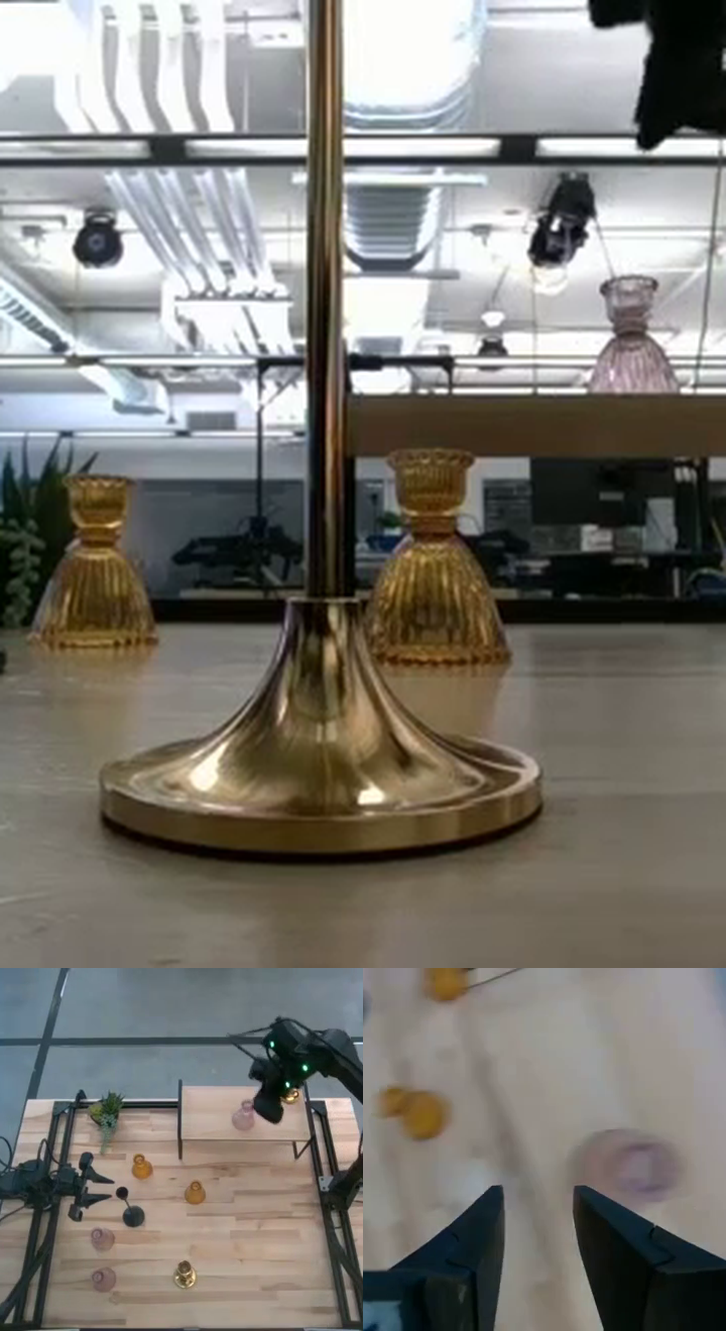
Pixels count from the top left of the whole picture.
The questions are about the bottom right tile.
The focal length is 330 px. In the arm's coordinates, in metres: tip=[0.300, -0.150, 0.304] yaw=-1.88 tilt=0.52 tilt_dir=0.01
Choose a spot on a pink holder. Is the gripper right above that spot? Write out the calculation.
Pink holder: at (636, 1161)
Going straight down, the gripper lands at: (567, 1194)
Error right in the image ≈ 0.086 m
Error up in the image ≈ 0.040 m
Image right, in the arm's axes = (cos(yaw), sin(yaw)) = (cos(-1.88), sin(-1.88)) = (-0.304, -0.953)
Image up, in the arm's axes = (-sin(yaw), cos(yaw)) = (0.953, -0.304)
Move = error right × image right + error up × image up = 0.086 × (-0.304, -0.953) + 0.040 × (0.953, -0.304) = (0.012, -0.094) m
New position = tip + move = (0.300, -0.150) + (0.012, -0.094) = (0.312, -0.244) m
Distance to move = √(0.012² + (-0.094)²) = 0.095 m
Lined up (within 0.02 m)? 0.095 ≥ 0.02, so no
